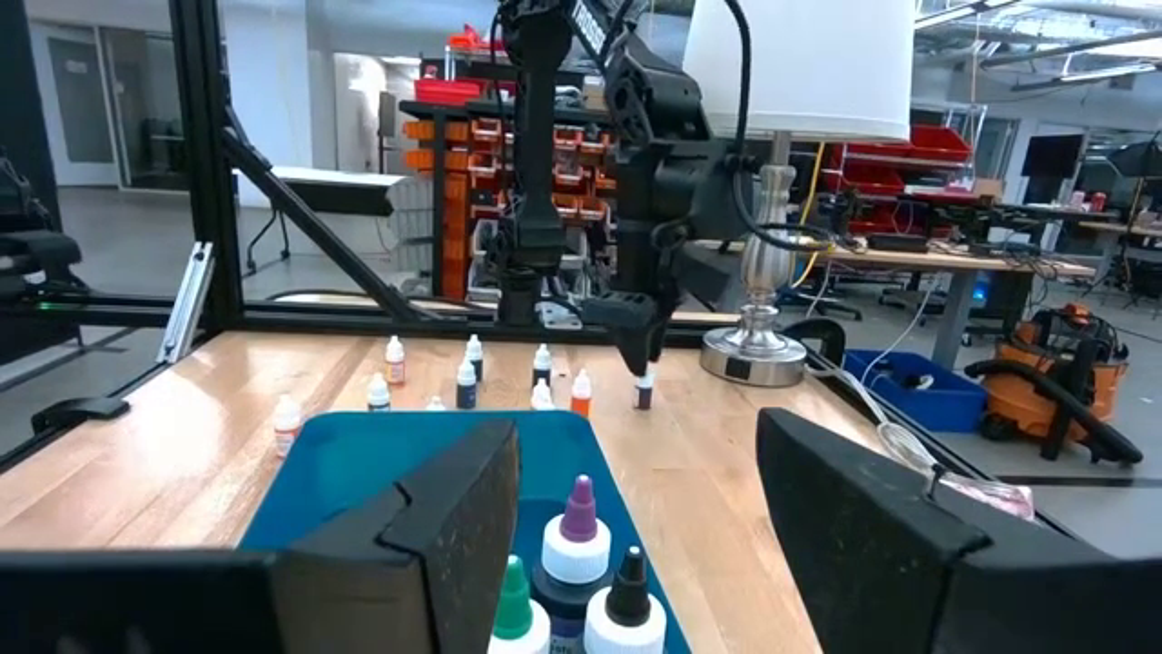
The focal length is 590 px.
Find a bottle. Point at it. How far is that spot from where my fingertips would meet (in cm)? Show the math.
Where the fingertips would meet: at (638, 429), depth ~ 10.9 cm
Bottle: at (623, 614), depth ~ 19.7 cm
Ahead = object depth - fingertip depth = 19.7 - 10.9 = 8.8 cm
Right of the fingertips ~ 0.4 cm
Down from the fingertips ~ 7.7 cm
Straight-line distance = sqrt(ahead**2 + right**2 + down**2) = sqrt(8.8**2 + 0.4**2 + 7.7**2) = 11.7 cm
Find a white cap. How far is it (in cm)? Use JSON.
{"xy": [287, 411], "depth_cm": 45.9}
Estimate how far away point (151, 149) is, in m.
4.636
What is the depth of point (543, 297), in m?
0.794
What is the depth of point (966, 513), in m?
0.066
